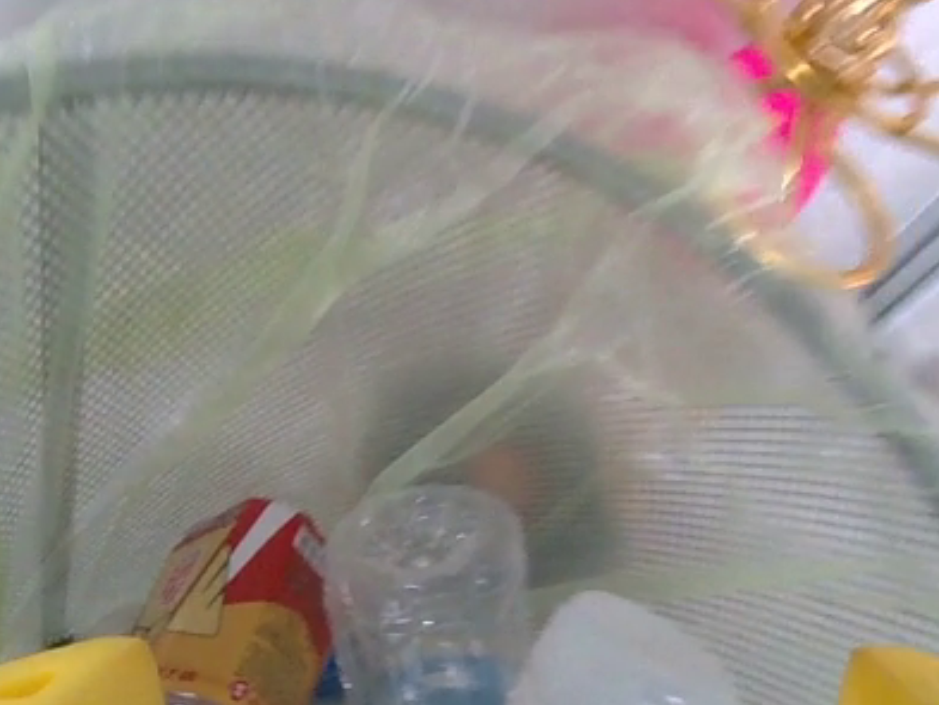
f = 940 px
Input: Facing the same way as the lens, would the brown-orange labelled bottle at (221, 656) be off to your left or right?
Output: Left.
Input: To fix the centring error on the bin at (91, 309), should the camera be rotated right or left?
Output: Left.
